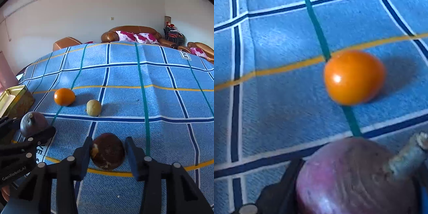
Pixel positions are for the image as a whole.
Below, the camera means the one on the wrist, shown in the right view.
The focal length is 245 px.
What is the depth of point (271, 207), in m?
0.078
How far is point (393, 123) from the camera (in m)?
0.151
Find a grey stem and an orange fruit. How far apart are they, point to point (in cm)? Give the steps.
Grey stem: at (410, 156), depth: about 8.0 cm
Orange fruit: at (354, 82), depth: about 14.3 cm
Offset in the image plane: about 3.5 cm
Depth offset = 14.3 - 8.0 = 6.3 cm
Total distance = sqrt(offset in the image plane^2 + depth offset^2) = sqrt(3.5^2 + 6.3^2) = 7.2 cm
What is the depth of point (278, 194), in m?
0.085
